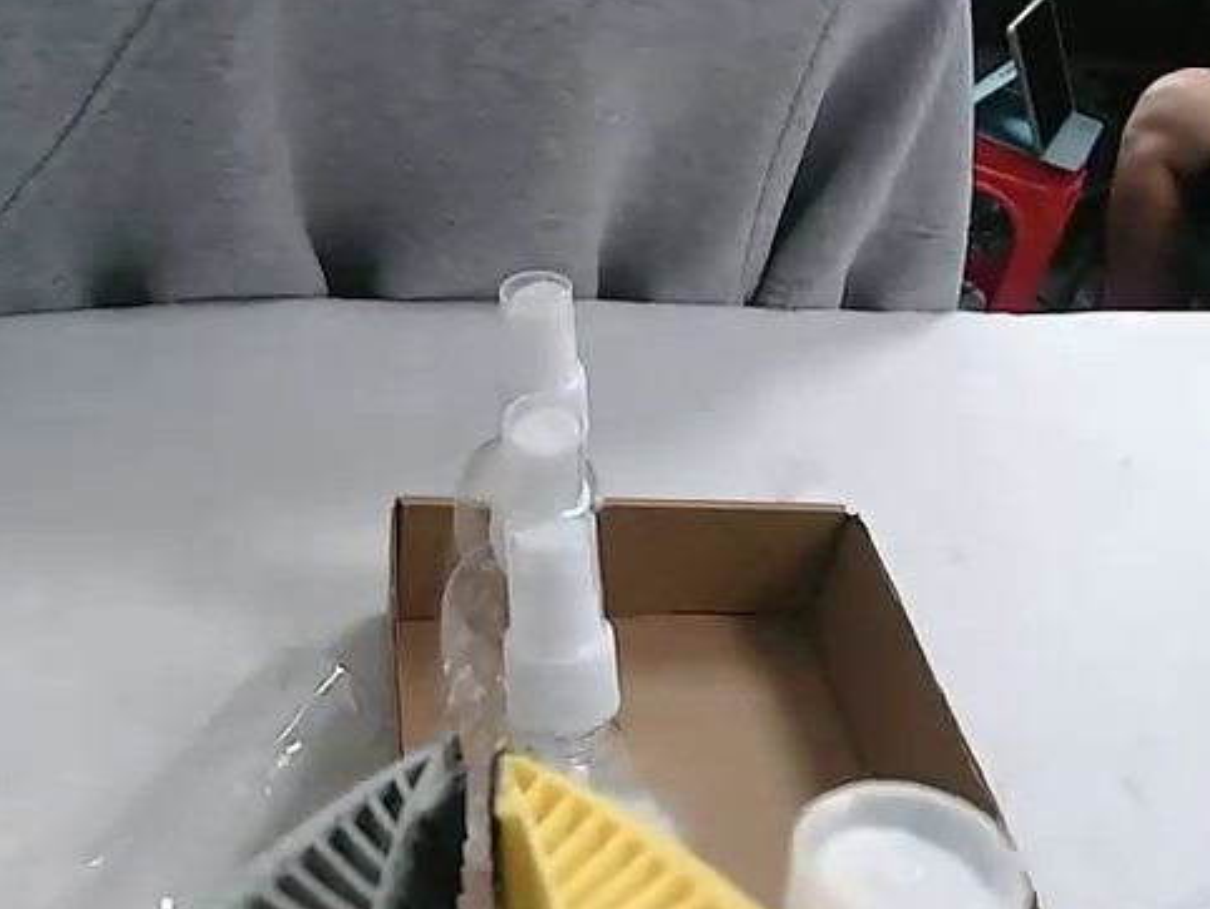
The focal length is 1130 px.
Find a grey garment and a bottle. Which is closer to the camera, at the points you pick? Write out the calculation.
Grey garment: at (16, 116), depth ≈ 39.9 cm
Bottle: at (563, 681), depth ≈ 21.6 cm
Compare the depths: 21.6 < 39.9
Closer: bottle
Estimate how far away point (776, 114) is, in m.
0.49
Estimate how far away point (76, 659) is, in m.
0.35
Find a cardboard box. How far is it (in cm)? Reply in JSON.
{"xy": [781, 681], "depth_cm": 38.3}
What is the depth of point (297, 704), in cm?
35.2
